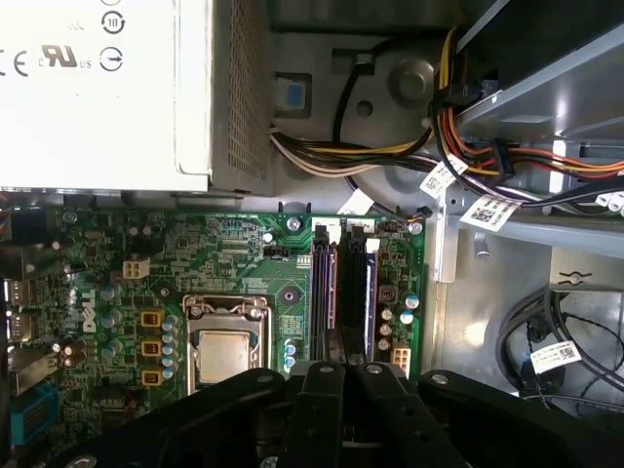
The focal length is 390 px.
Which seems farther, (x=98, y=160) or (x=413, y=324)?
(x=413, y=324)

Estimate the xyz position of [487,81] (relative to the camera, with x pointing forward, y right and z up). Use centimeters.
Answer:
(15.7, 7.2, 6.4)

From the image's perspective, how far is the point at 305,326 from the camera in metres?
0.236

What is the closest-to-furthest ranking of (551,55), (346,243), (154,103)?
(154,103) → (551,55) → (346,243)

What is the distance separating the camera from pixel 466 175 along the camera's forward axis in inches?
8.73

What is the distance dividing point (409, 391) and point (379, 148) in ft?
0.509

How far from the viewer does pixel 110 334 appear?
0.234m

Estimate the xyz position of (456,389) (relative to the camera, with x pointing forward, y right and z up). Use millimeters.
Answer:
(105, 40, -42)

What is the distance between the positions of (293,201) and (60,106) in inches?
6.28

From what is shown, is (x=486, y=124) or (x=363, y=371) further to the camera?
(x=486, y=124)

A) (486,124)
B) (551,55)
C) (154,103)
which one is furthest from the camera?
(486,124)

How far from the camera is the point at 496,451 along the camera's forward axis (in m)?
0.094

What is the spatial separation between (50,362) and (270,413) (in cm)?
19.5

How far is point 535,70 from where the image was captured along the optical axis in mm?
123

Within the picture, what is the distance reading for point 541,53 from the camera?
120mm

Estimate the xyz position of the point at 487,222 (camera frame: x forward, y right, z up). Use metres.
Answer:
(0.125, 0.057, 0.005)

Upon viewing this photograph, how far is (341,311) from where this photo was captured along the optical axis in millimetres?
227

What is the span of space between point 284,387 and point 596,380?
0.816 feet

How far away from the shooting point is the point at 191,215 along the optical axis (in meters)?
0.228

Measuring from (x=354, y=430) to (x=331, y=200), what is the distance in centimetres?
14.1

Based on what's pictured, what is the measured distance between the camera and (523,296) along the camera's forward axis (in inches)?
9.89

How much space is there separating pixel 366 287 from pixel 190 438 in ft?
0.451

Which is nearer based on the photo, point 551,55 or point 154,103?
point 154,103
